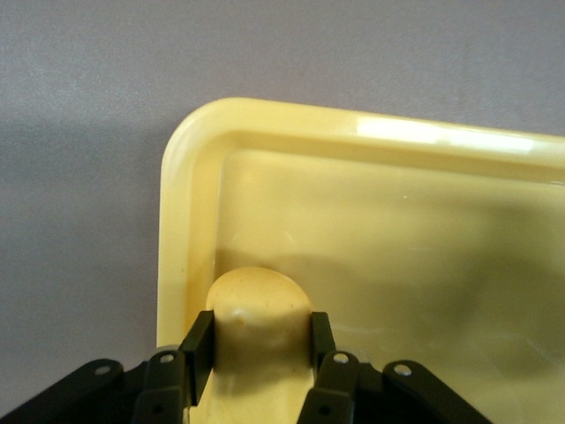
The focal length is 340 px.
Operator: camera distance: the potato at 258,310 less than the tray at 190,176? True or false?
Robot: true
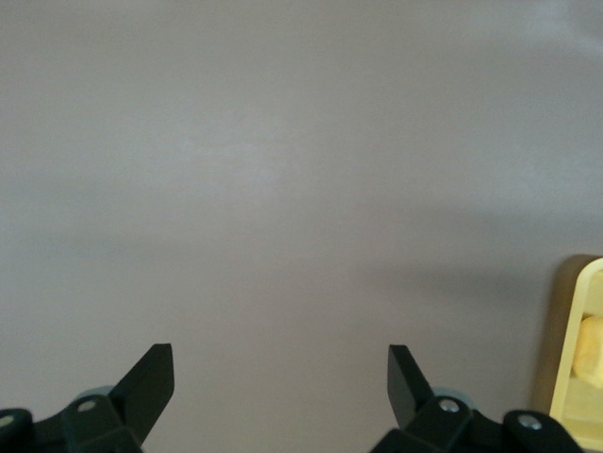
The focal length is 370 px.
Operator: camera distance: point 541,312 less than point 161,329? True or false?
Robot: true
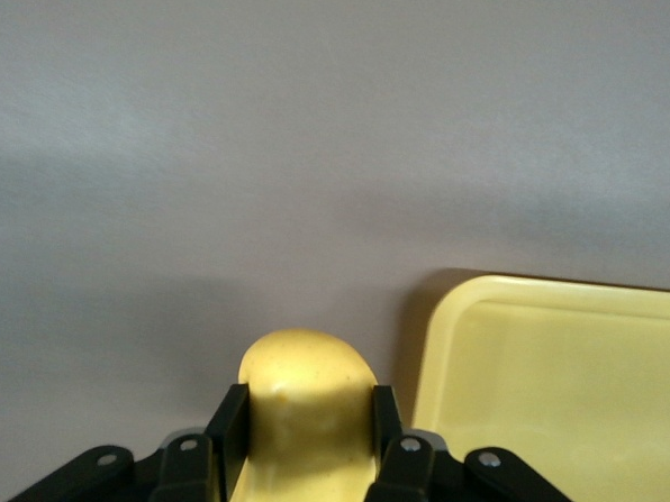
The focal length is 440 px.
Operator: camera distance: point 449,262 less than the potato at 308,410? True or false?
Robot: false
